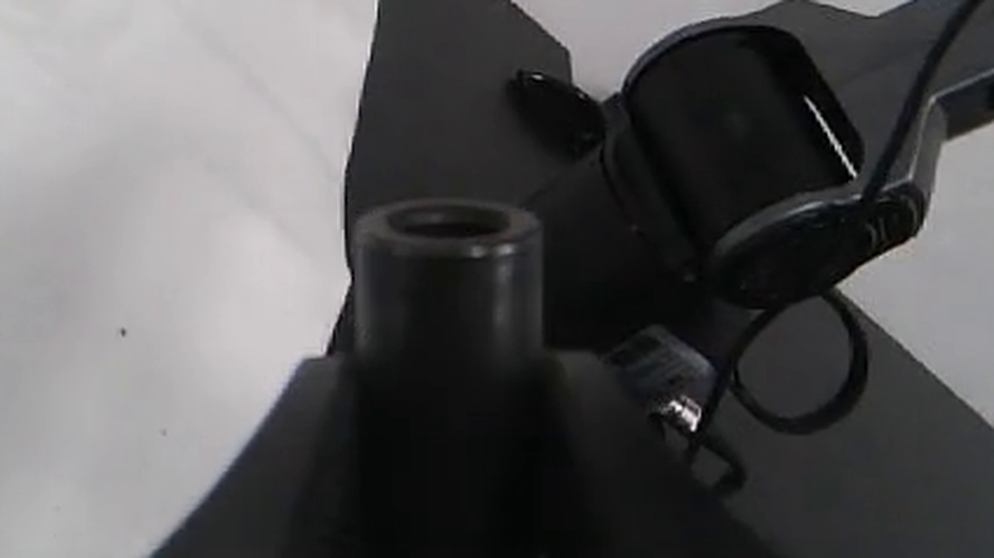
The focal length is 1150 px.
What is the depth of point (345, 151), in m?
0.49
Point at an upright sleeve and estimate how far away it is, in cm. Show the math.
Location: (448, 341)
Opposite edges: (355, 396), (542, 396)
Apparent size = 542 − 355 = 187 px
Real size ≈ 1.7 cm
Distance = focal length × real size / apparent size = 1150 × 1.7 / 187 = 10.5 cm
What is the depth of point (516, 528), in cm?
10.8
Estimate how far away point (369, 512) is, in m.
0.11
